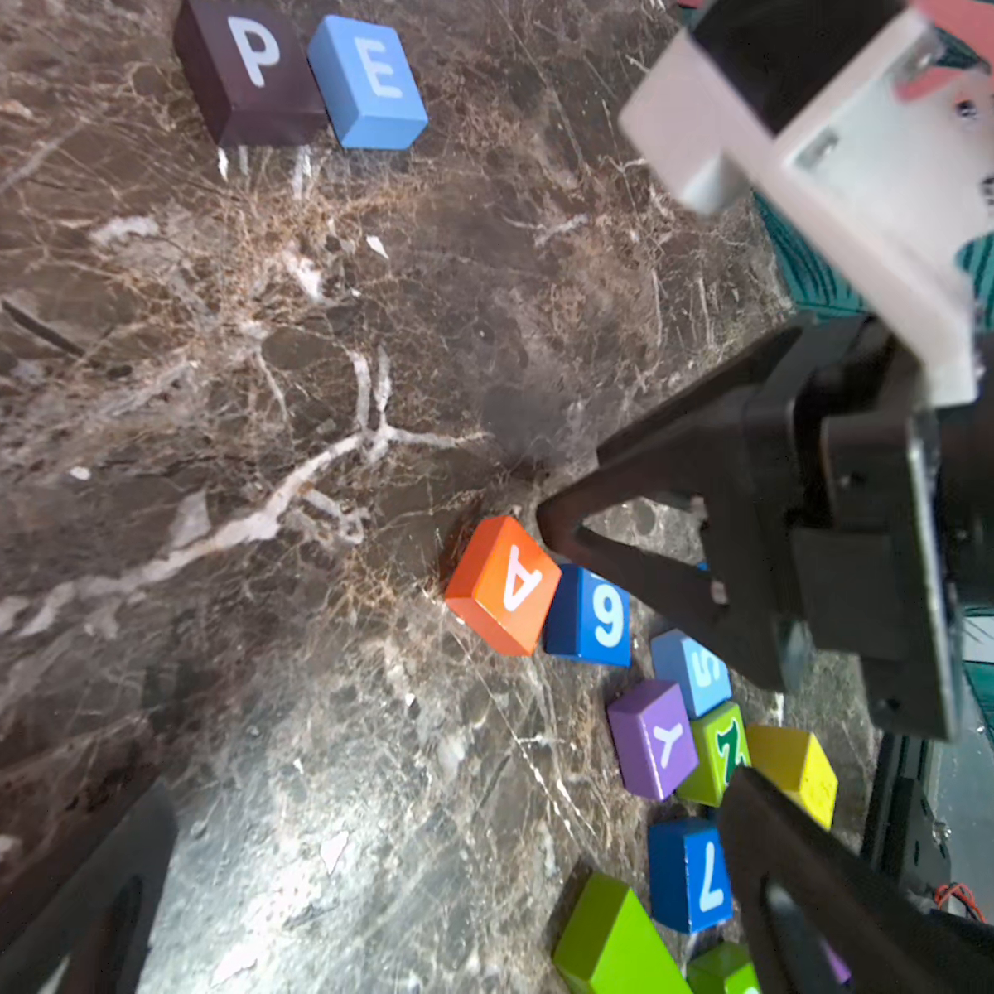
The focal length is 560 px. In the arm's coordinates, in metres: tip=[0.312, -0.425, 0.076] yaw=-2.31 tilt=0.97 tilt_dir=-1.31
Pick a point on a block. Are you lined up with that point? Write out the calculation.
Block: at (504, 577)
Spot straight below the gripper: (303, 758)
Offset right in the image ≈ 0.054 m
Offset up in the image ≈ 0.044 m
Image right, in the arm's axes = (cos(yaw), sin(yaw)) = (cos(-2.31), sin(-2.31)) = (-0.674, -0.739)
Image up, in the arm's axes = (-sin(yaw), cos(yaw)) = (0.739, -0.674)
Move = offset right · image right + offset up · image up = 0.054 · (-0.674, -0.739) + 0.044 · (0.739, -0.674) = (-0.004, -0.070) m
Target = tip + move = (0.312, -0.425) + (-0.004, -0.070) = (0.308, -0.495) m
Distance to move = √((-0.004)² + (-0.070)²) = 0.070 m
Lined up (within 0.02 m)? 0.070 ≥ 0.02, so no
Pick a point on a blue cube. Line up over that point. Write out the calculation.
Blue cube: at (692, 895)
Spot straight below the gripper: (303, 758)
Offset right in the image ≈ 0.143 m
Offset up in the image ≈ -0.053 m
Image right, in the arm's axes = (cos(yaw), sin(yaw)) = (cos(-2.31), sin(-2.31)) = (-0.674, -0.739)
Image up, in the arm's axes = (-sin(yaw), cos(yaw)) = (0.739, -0.674)
Move = offset right · image right + offset up · image up = 0.143 · (-0.674, -0.739) + (-0.053) · (0.739, -0.674) = (-0.136, -0.070) m
Target = tip + move = (0.312, -0.425) + (-0.136, -0.070) = (0.176, -0.495) m
Distance to move = √((-0.136)² + (-0.070)²) = 0.153 m
Lined up before moving (within 0.02 m)? 0.153 ≥ 0.02, so no
